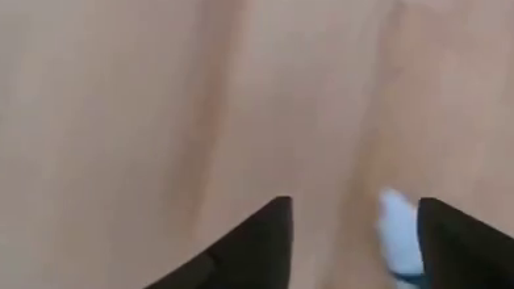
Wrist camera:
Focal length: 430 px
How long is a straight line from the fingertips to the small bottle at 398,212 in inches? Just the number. 1.7
